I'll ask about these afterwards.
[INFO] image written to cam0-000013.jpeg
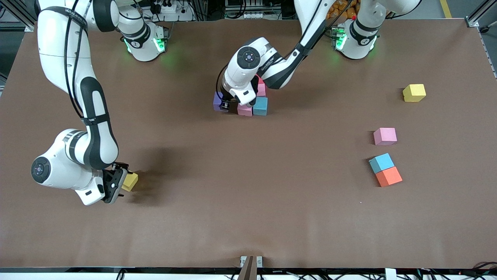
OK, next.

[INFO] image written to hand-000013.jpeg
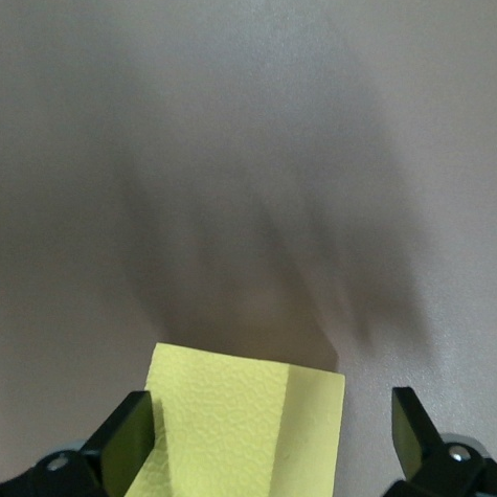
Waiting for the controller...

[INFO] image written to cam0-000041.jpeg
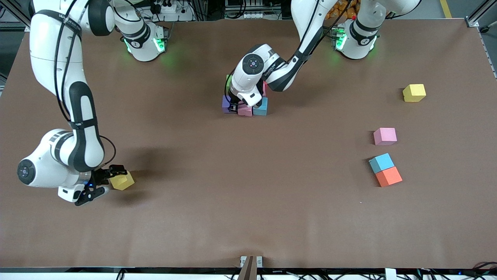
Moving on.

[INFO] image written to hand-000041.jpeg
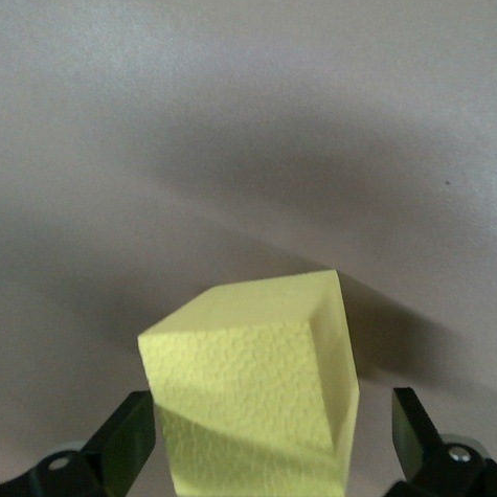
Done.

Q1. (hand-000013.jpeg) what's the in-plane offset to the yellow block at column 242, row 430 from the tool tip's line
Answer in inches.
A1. 0.4 in left, then 0.1 in down

